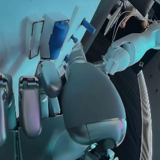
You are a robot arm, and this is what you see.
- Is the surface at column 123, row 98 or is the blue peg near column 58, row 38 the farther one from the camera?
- The surface at column 123, row 98
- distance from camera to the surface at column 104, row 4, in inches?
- 13.1 in
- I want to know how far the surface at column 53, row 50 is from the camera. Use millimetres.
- 135 mm
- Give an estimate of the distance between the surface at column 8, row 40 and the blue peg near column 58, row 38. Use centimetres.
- 7.4 cm
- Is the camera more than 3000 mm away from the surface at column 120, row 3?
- Nope
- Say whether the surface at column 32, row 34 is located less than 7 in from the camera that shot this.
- Yep
